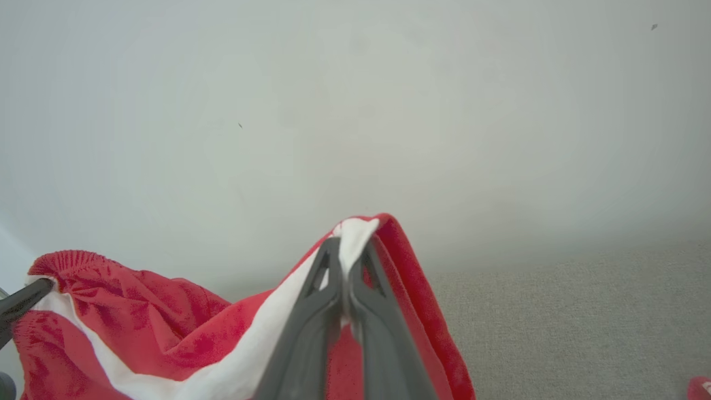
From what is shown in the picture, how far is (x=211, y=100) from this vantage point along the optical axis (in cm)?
58.0

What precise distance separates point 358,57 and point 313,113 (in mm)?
111

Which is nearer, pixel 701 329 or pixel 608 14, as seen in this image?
pixel 701 329

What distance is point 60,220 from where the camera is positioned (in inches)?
33.26

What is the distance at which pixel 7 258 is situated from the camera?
1.008 m

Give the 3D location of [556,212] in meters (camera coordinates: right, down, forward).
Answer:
(0.325, 0.020, 0.530)

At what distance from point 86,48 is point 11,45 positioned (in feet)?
0.605

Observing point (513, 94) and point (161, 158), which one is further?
point (161, 158)

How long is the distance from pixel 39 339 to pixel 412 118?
47.6cm

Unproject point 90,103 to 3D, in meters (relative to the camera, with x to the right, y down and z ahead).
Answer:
(-0.504, -0.184, 0.642)

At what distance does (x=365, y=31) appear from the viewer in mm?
474

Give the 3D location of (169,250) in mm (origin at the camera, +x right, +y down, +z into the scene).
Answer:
(-456, 122, 801)

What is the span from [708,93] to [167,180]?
2.900 feet

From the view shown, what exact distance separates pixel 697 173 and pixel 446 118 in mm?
364

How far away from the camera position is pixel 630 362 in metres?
0.262

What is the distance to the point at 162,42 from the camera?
21.70 inches

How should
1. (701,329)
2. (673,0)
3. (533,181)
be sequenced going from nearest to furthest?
(701,329)
(673,0)
(533,181)

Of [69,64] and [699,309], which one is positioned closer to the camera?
[699,309]

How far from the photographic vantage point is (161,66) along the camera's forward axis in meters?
0.571

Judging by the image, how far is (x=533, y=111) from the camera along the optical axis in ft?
1.542

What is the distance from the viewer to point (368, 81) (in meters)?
0.505

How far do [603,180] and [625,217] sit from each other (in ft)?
0.257

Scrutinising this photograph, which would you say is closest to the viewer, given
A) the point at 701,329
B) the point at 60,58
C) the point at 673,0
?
the point at 701,329
